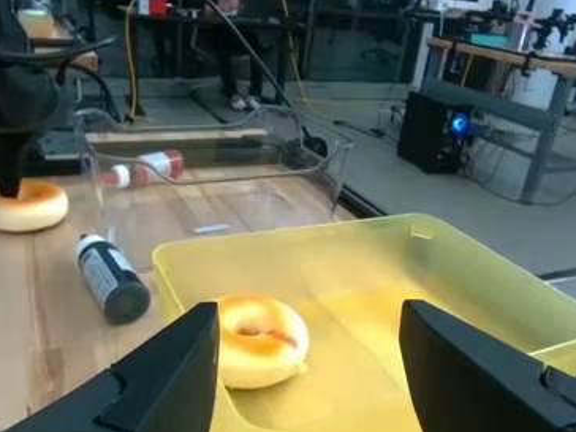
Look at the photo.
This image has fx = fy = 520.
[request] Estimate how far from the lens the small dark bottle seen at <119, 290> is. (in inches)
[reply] It's 14.7in away.
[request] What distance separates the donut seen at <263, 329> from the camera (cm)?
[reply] Depth: 35.7cm.
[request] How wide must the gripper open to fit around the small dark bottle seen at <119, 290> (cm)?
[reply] I'd put it at 3.4cm.
